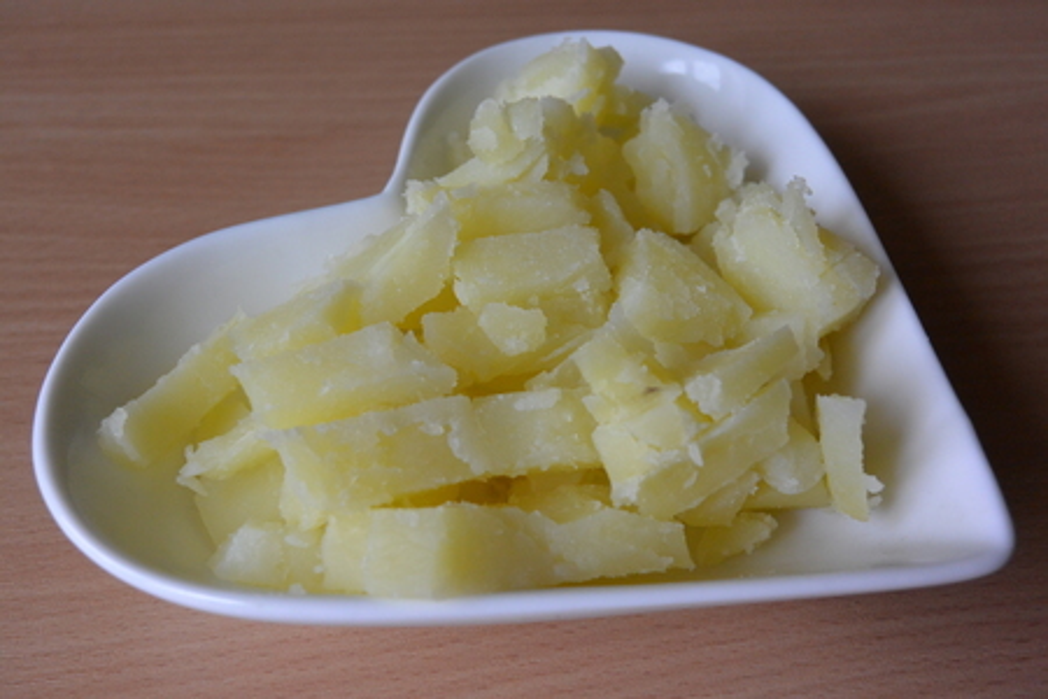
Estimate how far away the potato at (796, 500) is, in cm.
24.2
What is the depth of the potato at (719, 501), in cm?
23.3
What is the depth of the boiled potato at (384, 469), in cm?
22.8
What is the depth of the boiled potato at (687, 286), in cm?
25.0
